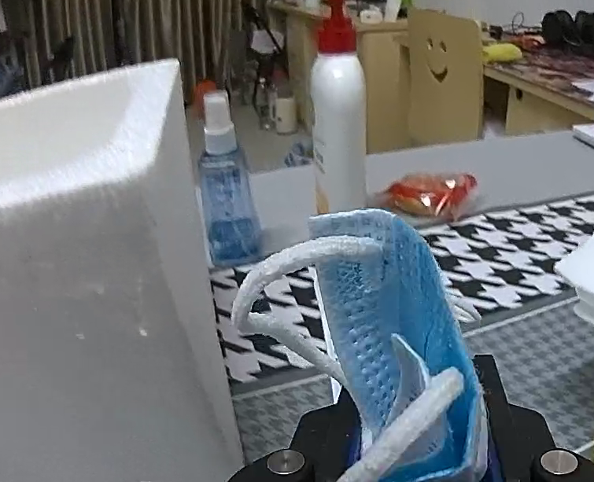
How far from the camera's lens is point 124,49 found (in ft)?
11.046

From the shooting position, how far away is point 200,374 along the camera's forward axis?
166mm

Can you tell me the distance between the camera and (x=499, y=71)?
0.947m

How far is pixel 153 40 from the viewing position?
3.344 m

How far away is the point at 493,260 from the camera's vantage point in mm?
345

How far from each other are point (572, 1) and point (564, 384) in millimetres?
1562

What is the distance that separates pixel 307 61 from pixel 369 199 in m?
2.284

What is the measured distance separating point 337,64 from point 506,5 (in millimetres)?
1721

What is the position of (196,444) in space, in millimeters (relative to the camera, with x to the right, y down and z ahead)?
(-45, 81, 184)

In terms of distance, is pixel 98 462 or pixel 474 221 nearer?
pixel 98 462

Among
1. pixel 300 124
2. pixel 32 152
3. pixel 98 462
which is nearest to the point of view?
pixel 98 462

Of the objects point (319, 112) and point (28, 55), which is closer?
point (319, 112)

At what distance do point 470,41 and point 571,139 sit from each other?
54.6cm

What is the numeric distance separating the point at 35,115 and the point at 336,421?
0.841ft

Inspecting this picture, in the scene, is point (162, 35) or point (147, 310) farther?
point (162, 35)

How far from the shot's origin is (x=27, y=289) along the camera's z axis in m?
0.132

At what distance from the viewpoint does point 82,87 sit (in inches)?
10.01

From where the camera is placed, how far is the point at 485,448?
0.078 m

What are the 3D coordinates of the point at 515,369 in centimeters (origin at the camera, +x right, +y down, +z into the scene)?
(12.3, 7.5, 25.1)

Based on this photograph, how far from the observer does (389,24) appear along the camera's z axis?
1.657m

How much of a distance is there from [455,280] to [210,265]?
18.6 centimetres

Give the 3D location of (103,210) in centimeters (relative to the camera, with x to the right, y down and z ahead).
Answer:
(-5.4, -0.8, 12.7)

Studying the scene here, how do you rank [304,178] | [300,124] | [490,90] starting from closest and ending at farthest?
1. [304,178]
2. [490,90]
3. [300,124]
